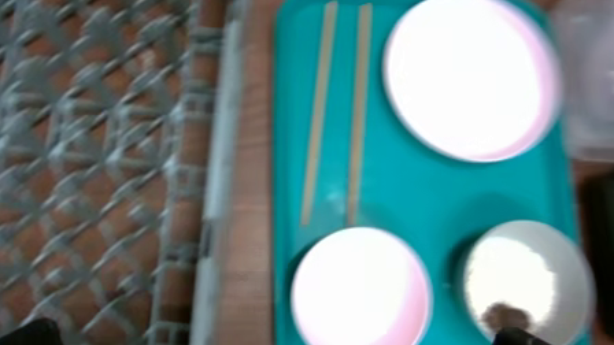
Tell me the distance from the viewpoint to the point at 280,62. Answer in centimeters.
45.3

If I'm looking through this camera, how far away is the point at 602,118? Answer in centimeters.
44.7

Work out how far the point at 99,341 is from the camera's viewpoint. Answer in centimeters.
37.1

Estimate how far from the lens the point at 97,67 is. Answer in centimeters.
41.2

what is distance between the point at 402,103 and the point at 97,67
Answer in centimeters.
29.9

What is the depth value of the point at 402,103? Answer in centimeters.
46.1

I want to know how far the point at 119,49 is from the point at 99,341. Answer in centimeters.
27.1

